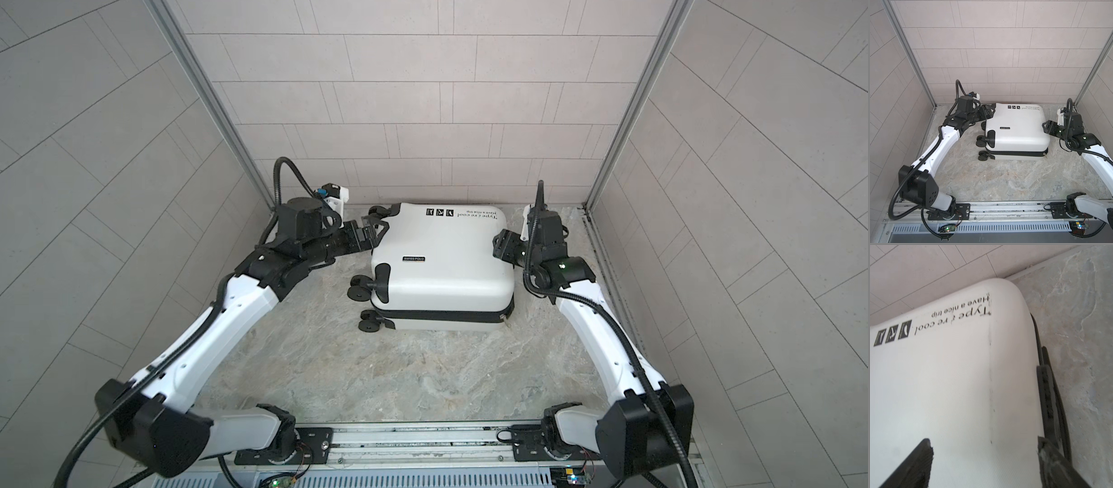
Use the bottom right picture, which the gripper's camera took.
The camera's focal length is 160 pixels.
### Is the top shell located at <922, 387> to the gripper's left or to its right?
left

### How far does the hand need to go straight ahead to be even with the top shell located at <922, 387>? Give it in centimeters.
8 cm

